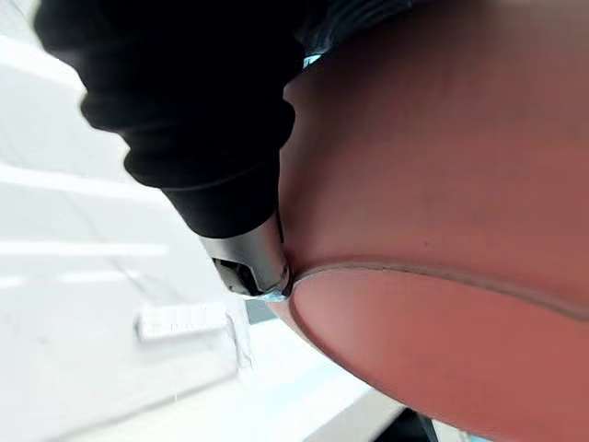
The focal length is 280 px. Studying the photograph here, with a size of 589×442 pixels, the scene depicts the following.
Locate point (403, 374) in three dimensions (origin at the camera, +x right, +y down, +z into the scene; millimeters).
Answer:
(51, 63, 122)

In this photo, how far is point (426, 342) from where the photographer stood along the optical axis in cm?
9.4

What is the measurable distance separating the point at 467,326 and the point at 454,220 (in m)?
0.035

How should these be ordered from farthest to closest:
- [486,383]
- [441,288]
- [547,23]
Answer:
[486,383], [441,288], [547,23]

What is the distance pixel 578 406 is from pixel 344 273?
0.079 meters

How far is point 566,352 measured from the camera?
65mm

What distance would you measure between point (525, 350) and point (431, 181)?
0.176 feet

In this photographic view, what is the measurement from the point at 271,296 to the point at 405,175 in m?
0.064

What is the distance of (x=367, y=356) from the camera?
128 mm

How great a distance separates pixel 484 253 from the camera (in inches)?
2.38

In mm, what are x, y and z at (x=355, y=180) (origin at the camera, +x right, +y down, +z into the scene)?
(18, -13, 73)

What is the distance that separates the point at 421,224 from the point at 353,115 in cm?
3.1

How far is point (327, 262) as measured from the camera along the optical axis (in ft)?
0.291

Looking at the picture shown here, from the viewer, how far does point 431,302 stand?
3.02 inches

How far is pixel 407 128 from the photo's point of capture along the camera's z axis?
6.2 centimetres

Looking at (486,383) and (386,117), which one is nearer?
(386,117)

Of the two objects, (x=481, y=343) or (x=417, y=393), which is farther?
(x=417, y=393)

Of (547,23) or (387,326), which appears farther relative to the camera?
(387,326)

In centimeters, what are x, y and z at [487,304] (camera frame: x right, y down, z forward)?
(4.8, 1.7, 6.7)

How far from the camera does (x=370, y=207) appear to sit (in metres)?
0.073

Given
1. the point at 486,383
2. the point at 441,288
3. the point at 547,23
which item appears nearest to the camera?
the point at 547,23

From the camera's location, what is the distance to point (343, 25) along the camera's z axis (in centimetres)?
6.1

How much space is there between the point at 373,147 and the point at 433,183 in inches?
0.64
